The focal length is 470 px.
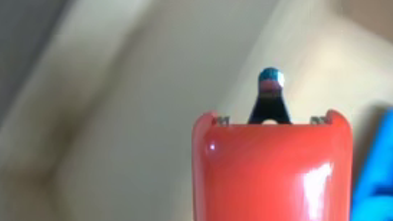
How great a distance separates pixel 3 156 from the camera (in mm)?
350

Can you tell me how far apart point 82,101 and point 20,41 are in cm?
6.9

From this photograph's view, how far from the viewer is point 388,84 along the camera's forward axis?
0.896 ft

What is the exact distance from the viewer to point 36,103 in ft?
1.101

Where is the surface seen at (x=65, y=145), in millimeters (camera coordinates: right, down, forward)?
(-88, 24, 338)

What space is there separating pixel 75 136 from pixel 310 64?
16.8 cm

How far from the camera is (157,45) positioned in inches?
11.40

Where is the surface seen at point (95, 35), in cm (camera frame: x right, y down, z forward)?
(-6.3, -4.8, 31.2)

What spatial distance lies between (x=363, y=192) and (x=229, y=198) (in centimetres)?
21.2

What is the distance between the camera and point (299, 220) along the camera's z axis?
0.061 m

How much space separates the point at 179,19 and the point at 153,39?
0.085 feet

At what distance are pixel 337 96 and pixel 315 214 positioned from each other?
23.3 centimetres

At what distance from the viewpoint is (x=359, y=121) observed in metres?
0.276

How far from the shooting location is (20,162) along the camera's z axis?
0.346 metres

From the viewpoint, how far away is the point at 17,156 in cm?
34.7

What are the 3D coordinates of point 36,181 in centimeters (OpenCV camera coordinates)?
(-10.8, 4.9, 34.1)

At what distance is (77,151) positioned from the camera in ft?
1.089
